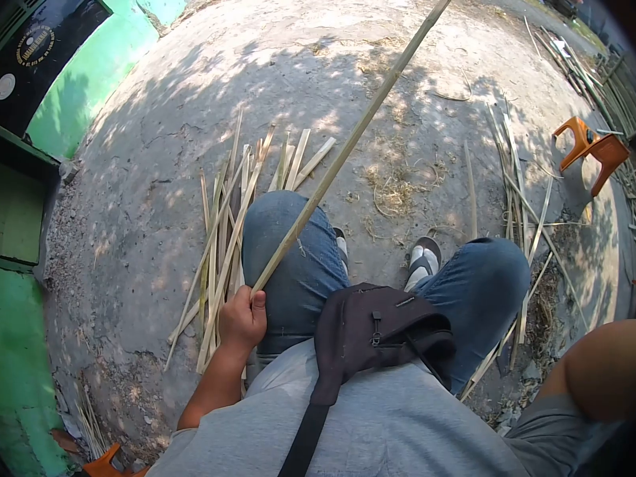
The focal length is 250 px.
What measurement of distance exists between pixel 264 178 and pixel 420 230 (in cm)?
57.5

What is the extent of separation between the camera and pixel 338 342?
0.287m

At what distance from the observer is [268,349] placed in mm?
411

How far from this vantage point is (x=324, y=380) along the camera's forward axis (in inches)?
9.34

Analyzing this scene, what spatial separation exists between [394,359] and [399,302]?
0.104 meters

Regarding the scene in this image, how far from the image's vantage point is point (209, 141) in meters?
0.937

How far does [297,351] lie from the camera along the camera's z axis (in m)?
0.357

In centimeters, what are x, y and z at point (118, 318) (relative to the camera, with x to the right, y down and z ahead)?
(-86.2, 34.6, 75.5)

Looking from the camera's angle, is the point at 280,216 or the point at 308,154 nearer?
the point at 280,216

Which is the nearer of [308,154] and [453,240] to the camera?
[453,240]

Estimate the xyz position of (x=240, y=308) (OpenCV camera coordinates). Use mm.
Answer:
(-128, 115, 377)

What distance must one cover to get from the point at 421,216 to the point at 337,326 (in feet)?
1.998

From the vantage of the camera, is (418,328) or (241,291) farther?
(241,291)

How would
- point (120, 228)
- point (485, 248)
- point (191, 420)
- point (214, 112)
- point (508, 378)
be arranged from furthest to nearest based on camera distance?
point (214, 112), point (120, 228), point (508, 378), point (485, 248), point (191, 420)

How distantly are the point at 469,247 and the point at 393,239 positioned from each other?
38.7 cm

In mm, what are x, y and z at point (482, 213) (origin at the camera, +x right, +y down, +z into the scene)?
(616, -94, 762)

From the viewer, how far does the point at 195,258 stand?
0.791 m

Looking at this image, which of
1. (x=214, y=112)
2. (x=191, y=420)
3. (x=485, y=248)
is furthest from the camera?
(x=214, y=112)

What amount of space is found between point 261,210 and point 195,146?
0.793 meters

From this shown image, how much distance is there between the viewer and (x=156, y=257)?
2.620 ft

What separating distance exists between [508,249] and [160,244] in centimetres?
105.7

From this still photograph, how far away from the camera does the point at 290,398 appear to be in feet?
0.755

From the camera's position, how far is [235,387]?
342mm
